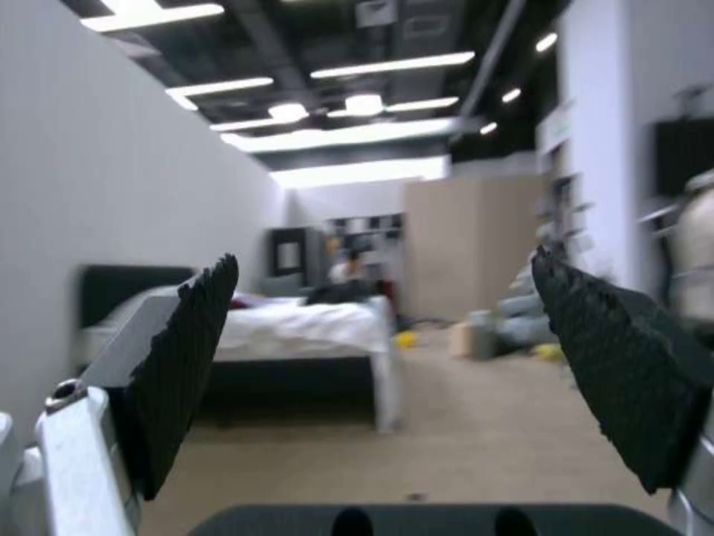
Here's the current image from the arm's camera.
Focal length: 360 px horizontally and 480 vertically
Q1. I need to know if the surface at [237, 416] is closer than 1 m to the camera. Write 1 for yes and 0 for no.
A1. 0

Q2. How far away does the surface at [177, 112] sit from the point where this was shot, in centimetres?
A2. 373.9 cm.

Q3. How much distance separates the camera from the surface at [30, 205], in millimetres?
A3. 2159 mm.

